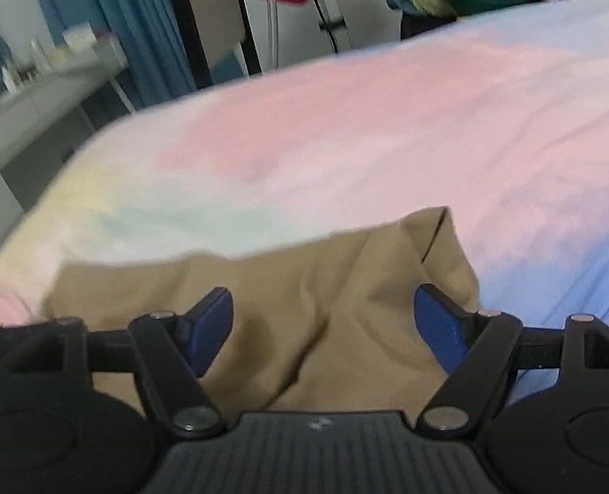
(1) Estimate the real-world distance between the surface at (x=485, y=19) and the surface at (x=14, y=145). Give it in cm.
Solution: 131.6 centimetres
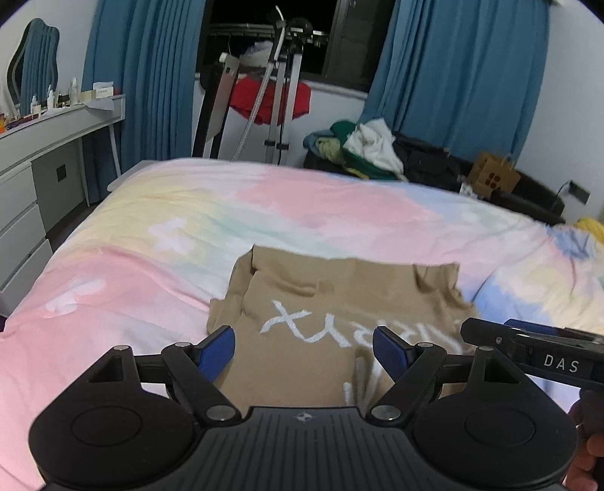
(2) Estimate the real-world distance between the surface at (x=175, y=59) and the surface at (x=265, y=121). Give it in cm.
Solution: 82.7 centimetres
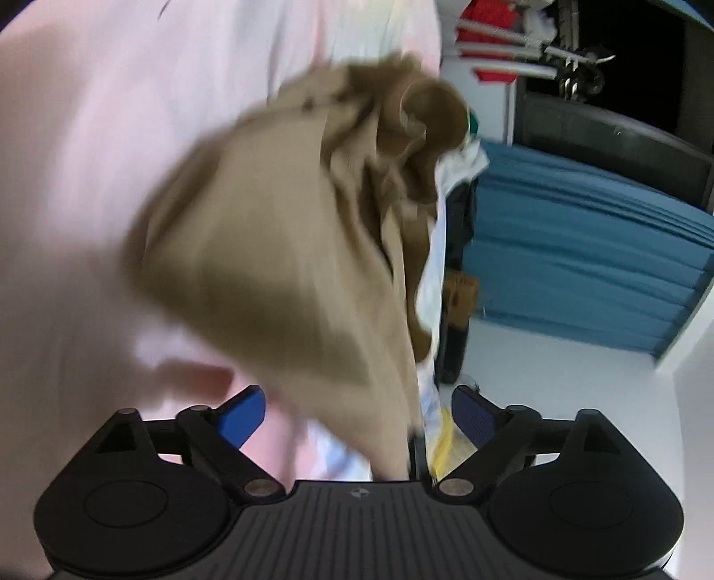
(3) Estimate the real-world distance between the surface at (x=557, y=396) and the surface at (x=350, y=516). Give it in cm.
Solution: 238.2 centimetres
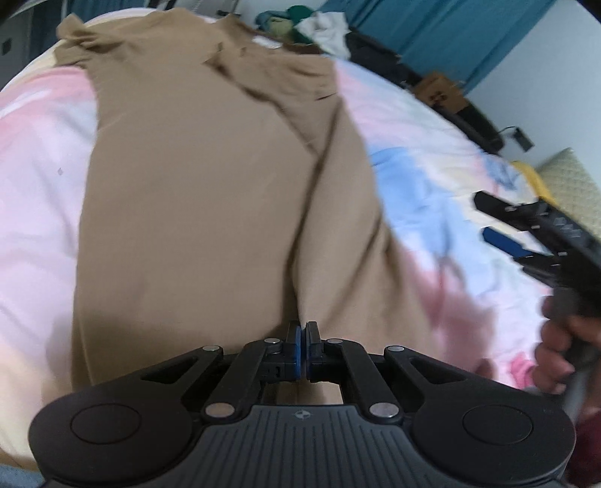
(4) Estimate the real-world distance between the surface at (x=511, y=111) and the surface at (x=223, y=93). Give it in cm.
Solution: 219.5 centimetres
